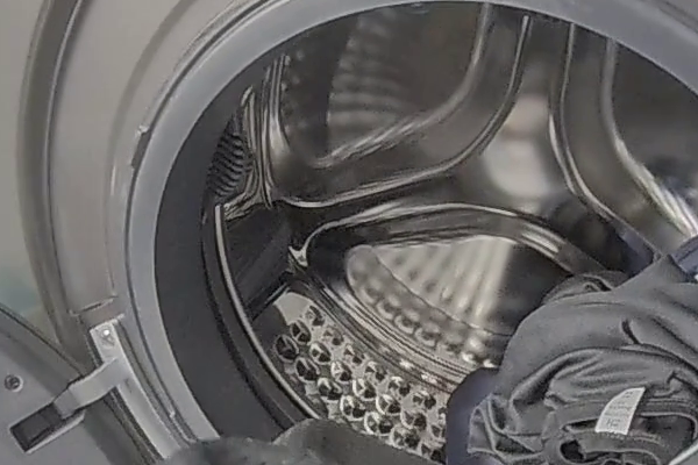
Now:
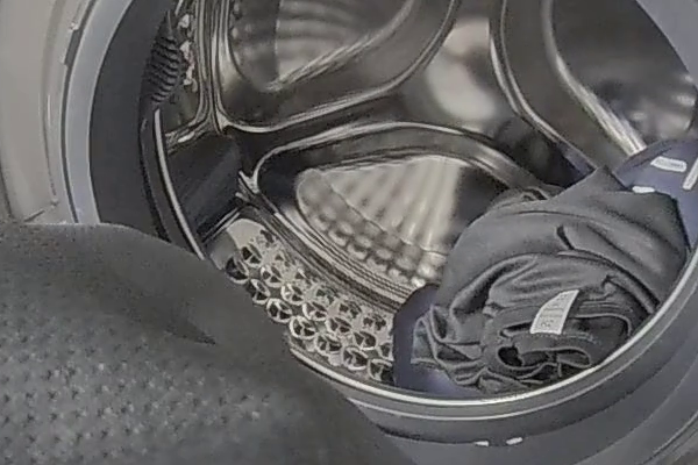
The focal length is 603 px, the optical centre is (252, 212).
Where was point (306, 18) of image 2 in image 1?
[357, 89]
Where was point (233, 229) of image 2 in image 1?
[282, 304]
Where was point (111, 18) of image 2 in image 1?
[182, 124]
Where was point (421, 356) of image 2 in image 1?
[478, 445]
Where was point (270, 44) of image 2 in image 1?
[322, 116]
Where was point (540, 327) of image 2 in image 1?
[605, 426]
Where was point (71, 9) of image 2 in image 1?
[138, 109]
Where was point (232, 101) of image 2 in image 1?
[282, 176]
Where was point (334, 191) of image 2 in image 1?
[382, 264]
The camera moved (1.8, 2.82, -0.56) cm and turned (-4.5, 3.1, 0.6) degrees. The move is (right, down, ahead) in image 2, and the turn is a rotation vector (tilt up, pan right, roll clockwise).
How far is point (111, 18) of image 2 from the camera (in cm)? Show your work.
In image 1: (182, 124)
Lens distortion: too large to triangulate
Depth by eye ≈ 25.3 cm
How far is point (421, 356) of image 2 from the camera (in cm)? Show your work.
In image 1: (478, 445)
Lens distortion: too large to triangulate
Depth by eye ≈ 41.4 cm
